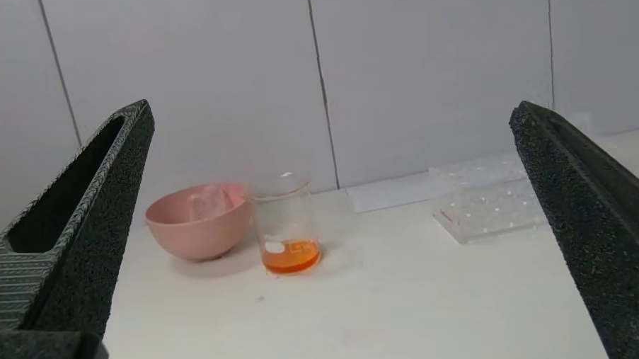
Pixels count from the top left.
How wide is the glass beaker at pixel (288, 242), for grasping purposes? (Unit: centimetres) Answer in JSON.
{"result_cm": 6.6}
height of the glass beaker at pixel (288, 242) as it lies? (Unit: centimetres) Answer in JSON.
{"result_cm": 9.6}
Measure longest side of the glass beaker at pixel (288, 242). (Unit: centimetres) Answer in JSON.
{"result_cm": 12.3}
